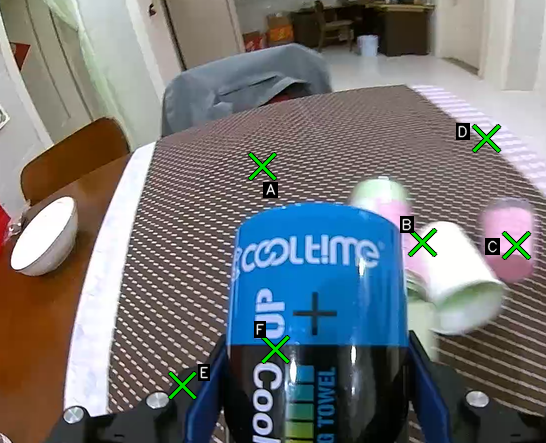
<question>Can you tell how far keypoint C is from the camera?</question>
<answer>21.7 cm</answer>
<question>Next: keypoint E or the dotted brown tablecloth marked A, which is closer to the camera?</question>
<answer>keypoint E</answer>
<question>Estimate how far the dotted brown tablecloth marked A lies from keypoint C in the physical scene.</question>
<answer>37.0 cm</answer>
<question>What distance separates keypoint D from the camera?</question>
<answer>43.6 cm</answer>
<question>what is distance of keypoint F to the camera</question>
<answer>7.9 cm</answer>
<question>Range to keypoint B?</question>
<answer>26.0 cm</answer>
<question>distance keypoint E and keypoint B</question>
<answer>24.8 cm</answer>
